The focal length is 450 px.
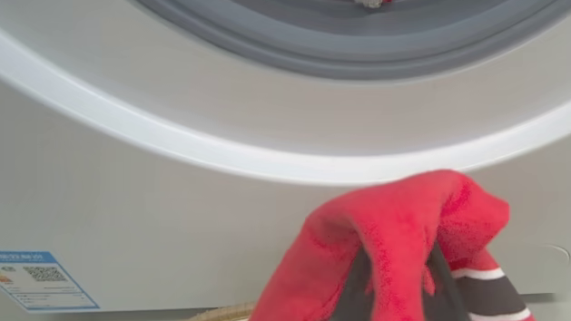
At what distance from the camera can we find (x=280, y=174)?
0.294 meters

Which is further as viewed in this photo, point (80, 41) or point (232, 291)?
point (232, 291)

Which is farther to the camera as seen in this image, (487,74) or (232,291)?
(232,291)

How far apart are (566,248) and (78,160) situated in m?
0.390

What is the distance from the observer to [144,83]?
0.878 ft

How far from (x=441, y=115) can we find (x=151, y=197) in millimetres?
192

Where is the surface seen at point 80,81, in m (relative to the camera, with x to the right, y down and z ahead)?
(-0.107, -0.042, 0.266)

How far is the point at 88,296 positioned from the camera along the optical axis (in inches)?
16.14

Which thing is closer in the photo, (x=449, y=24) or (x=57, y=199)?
(x=449, y=24)

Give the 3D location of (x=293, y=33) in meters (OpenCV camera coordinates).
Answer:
(0.005, -0.067, 0.241)

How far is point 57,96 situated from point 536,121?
0.275 metres

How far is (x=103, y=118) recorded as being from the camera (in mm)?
269

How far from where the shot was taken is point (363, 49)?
24.0cm

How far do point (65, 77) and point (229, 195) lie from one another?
0.112 metres

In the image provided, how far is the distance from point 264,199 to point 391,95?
4.36 inches

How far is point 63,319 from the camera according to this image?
462mm

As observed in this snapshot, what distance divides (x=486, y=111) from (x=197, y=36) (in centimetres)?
17.5

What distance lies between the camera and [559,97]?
0.251m

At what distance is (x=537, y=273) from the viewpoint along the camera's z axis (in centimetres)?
40.1

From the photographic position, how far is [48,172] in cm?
29.3

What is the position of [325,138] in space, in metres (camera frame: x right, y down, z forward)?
(0.026, -0.013, 0.290)
